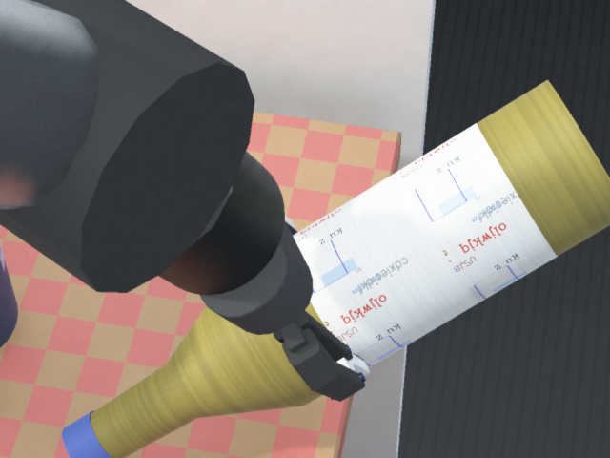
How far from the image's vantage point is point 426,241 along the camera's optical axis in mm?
732

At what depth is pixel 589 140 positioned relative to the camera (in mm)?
2078

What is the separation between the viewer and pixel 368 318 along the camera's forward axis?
29.20 inches

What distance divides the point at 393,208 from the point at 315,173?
0.202 meters

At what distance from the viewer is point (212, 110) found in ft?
1.681

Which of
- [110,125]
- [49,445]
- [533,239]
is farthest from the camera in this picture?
[49,445]

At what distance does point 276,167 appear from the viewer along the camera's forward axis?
94.2 centimetres

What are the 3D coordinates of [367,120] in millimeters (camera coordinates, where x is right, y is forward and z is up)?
(40, 1005, 70)

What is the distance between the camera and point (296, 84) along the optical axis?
0.989 metres

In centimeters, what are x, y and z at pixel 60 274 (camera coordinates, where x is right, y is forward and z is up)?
(-14.1, 89.8, -2.6)

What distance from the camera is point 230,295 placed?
642mm

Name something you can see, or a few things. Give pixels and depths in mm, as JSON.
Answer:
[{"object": "bottle", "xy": [386, 269], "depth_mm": 736}]

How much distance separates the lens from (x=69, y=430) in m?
0.794

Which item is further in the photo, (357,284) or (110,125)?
(357,284)

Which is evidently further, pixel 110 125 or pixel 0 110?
pixel 110 125

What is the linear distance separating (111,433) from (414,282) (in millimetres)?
175

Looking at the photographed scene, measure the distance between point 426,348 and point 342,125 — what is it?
96.0cm

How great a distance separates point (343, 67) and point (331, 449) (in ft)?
0.846
